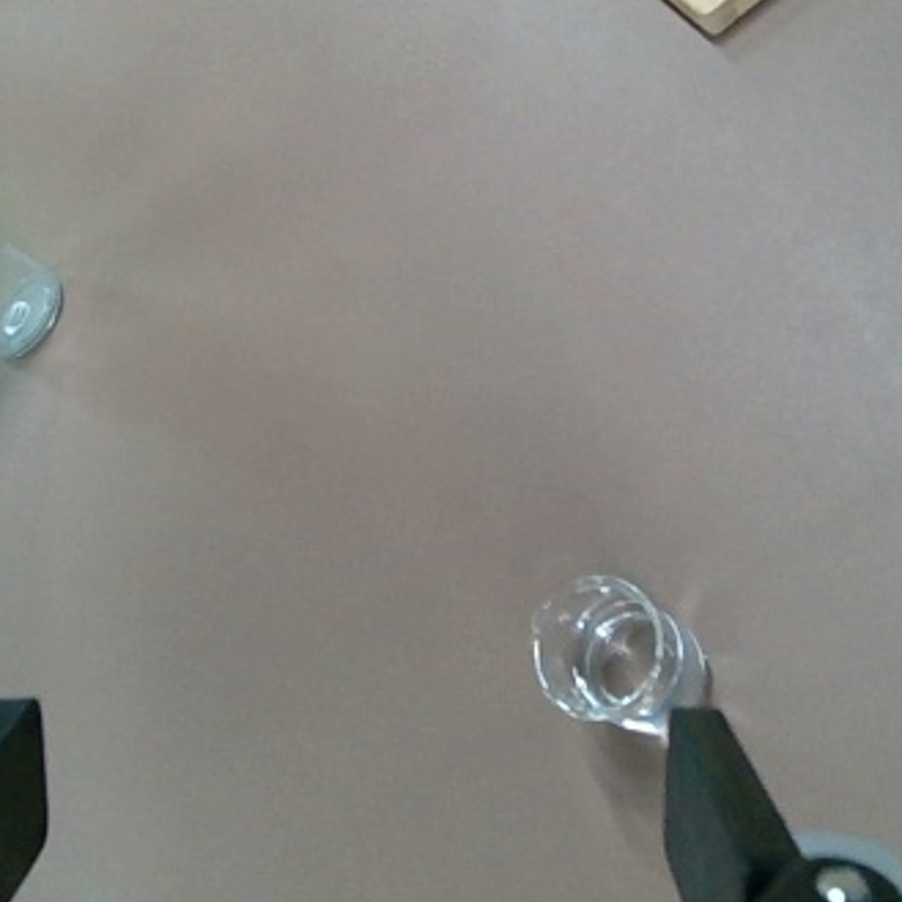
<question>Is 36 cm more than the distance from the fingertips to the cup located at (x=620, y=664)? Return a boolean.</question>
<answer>true</answer>
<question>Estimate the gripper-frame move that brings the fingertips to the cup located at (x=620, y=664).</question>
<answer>right 8.6 cm, then down 9.4 cm, then forward 23.8 cm</answer>
